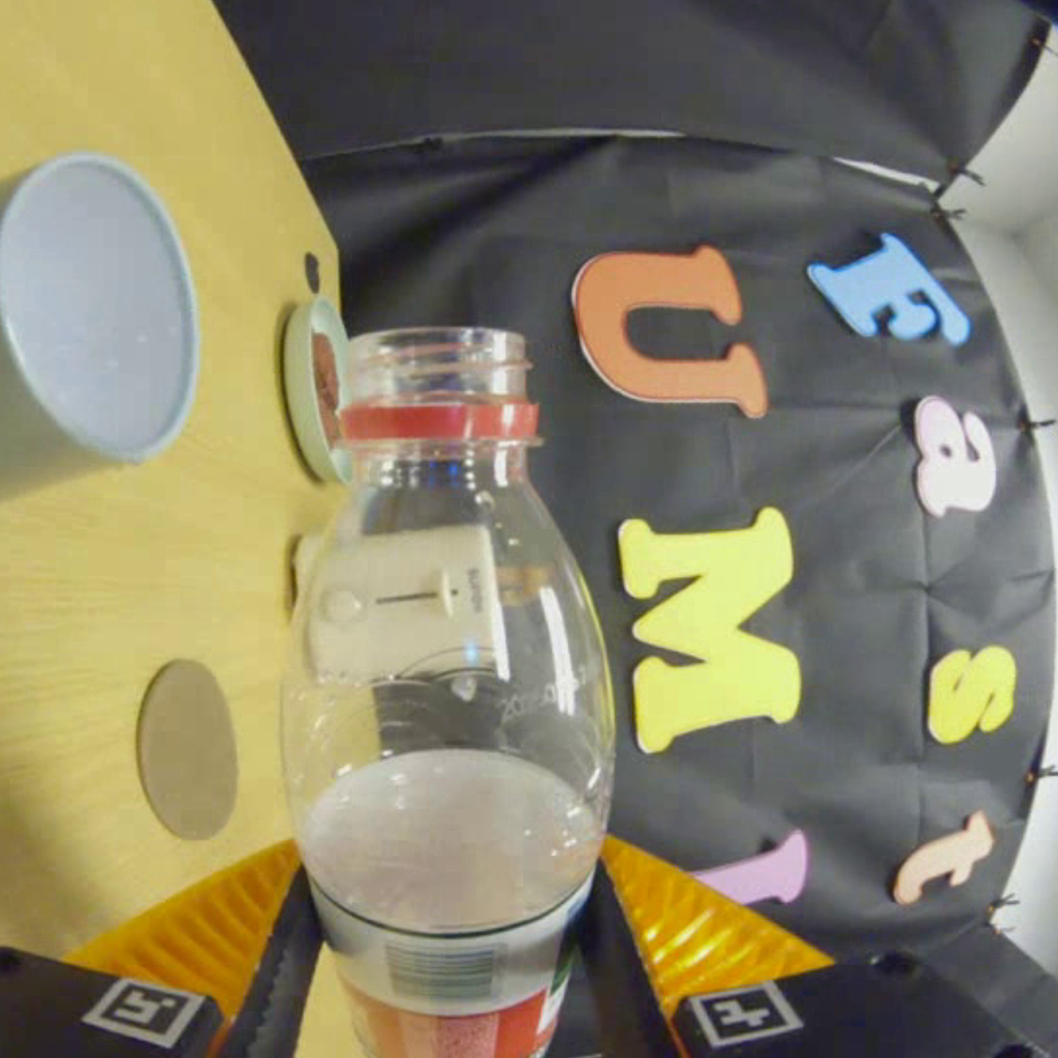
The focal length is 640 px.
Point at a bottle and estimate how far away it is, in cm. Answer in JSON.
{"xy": [442, 679], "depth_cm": 9.1}
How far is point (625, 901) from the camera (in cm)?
10.3
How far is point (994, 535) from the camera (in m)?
0.879
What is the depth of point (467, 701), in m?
0.091
